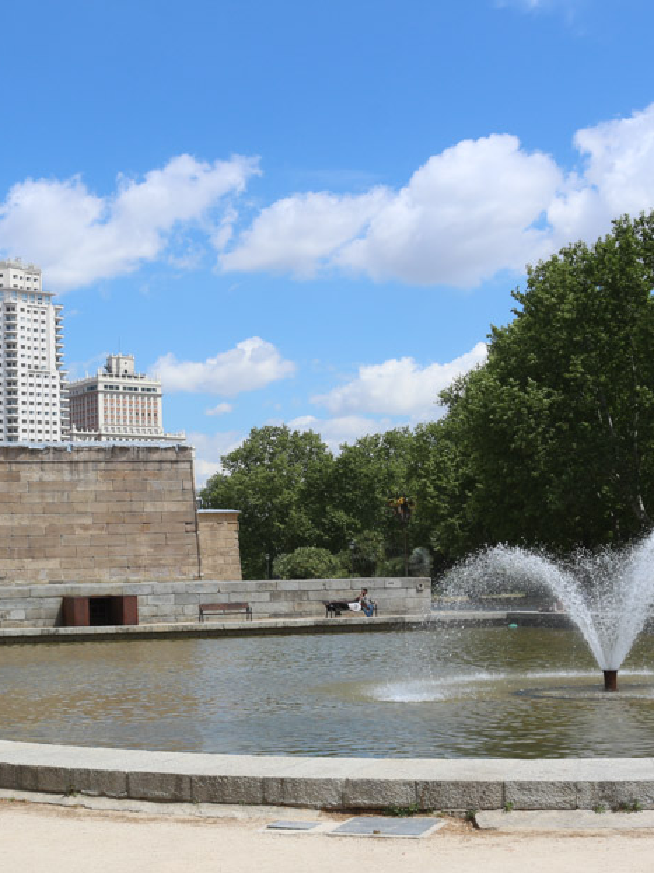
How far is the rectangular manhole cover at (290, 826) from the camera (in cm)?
714.8
